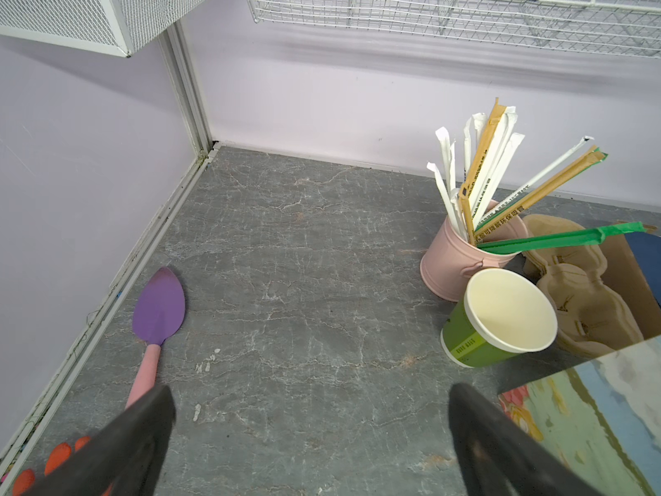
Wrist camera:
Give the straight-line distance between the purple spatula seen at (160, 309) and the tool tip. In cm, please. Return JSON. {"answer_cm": 37.3}
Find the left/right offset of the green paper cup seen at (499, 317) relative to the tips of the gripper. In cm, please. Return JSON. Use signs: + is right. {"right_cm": 24.7}
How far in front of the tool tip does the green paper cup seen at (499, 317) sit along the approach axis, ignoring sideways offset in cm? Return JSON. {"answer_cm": 20.9}
